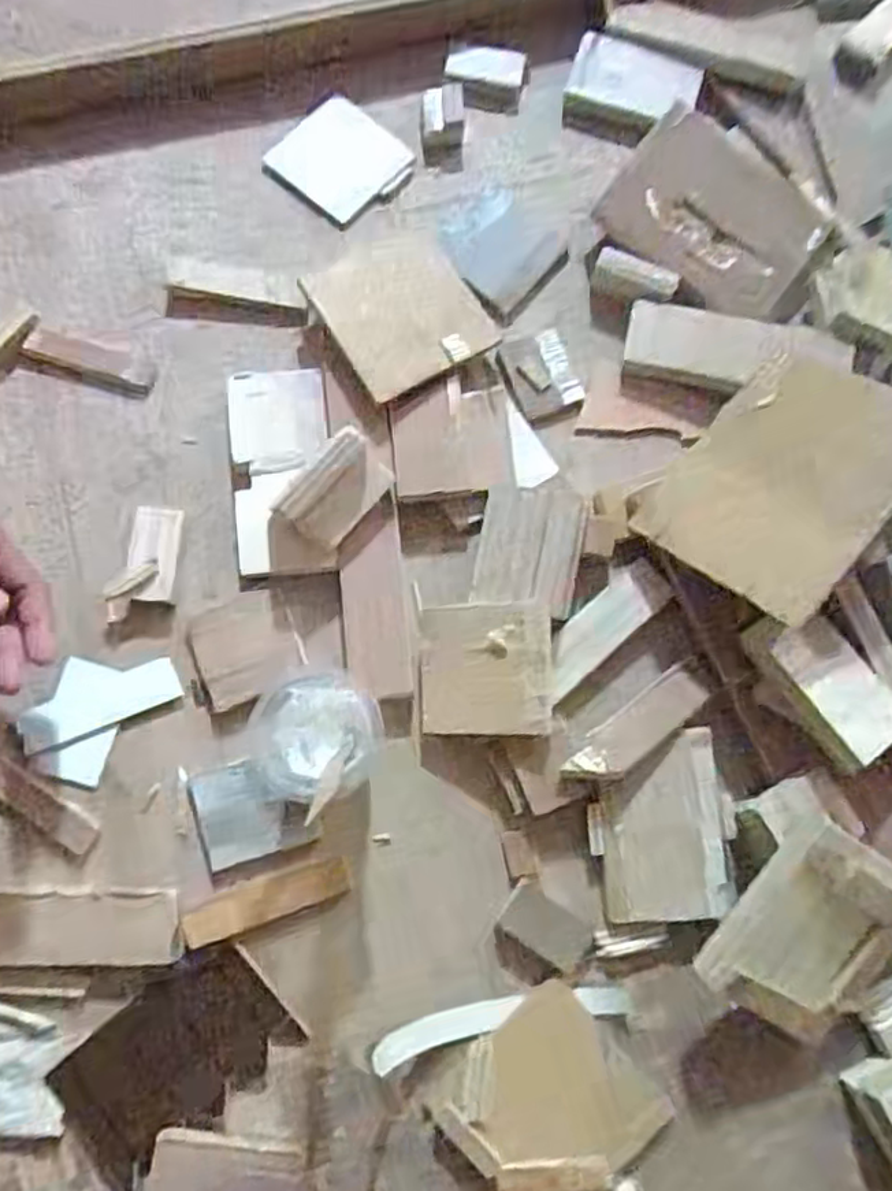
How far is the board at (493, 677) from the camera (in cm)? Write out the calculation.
Edge pixels: (418, 668), (552, 668)
Physical size ≈ 8.3 cm
Size in pixels = 552 - 418 = 134 px
Focal length ≈ 850 px
Depth = focal length · physical size / size in pixels = 850 · 8.3 / 134 = 52.6 cm
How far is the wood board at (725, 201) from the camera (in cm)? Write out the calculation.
Edge pixels: (619, 170), (806, 301)
Physical size ≈ 16.3 cm
Size in pixels = √((806 - 619)² + (301 - 170)²) = 228 px
Depth = focal length · physical size / size in pixels = 850 · 16.3 / 228 = 60.8 cm
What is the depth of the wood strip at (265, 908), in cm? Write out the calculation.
Edge pixels: (180, 930), (348, 868)
Physical size ≈ 10.9 cm
Size in pixels = √((348 - 180)² + (930 - 868)²) = 179 px
Depth = focal length · physical size / size in pixels = 850 · 10.9 / 179 = 51.8 cm
